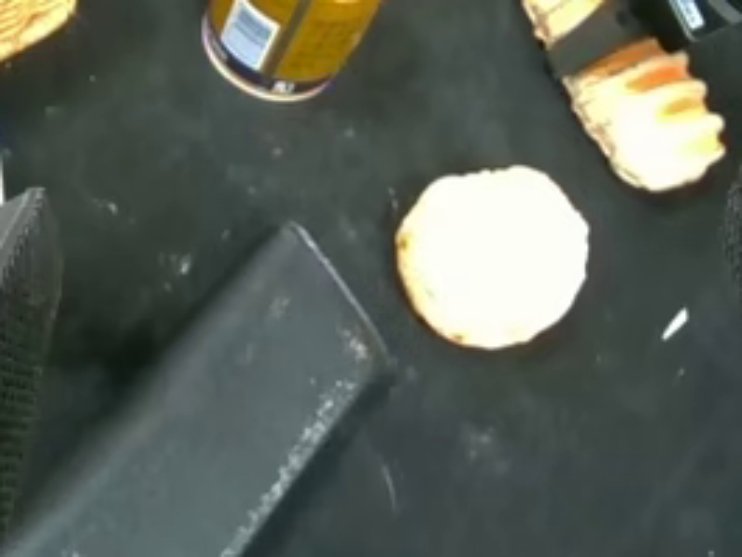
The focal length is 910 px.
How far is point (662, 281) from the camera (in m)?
0.433
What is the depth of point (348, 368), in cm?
32.9
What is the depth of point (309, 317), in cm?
32.6
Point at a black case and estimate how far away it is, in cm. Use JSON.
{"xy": [186, 480], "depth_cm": 28.9}
